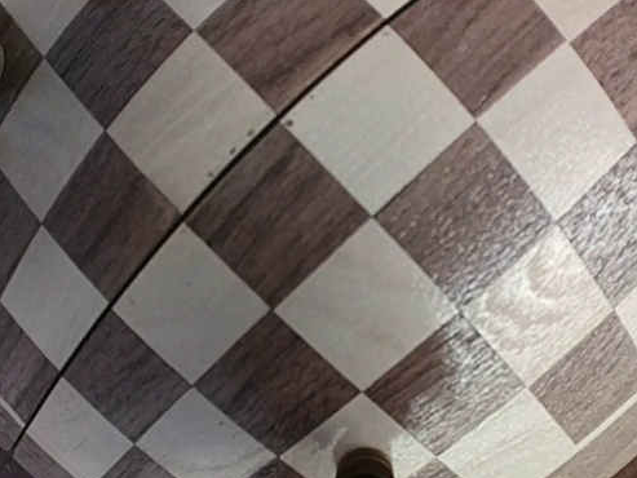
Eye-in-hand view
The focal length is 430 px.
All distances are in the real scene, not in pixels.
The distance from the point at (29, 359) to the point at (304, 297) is 86 millimeters.
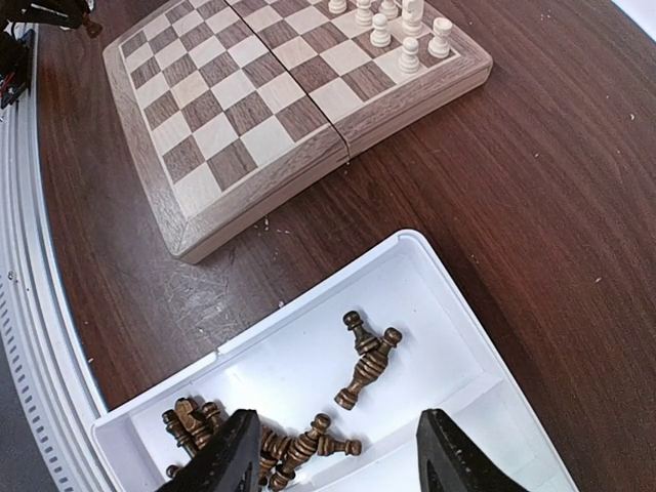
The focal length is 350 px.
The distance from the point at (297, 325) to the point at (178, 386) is 91 millimeters.
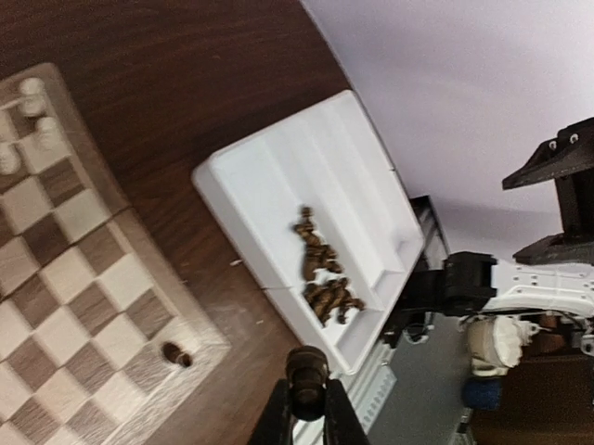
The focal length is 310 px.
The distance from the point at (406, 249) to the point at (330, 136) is 217 millimeters.
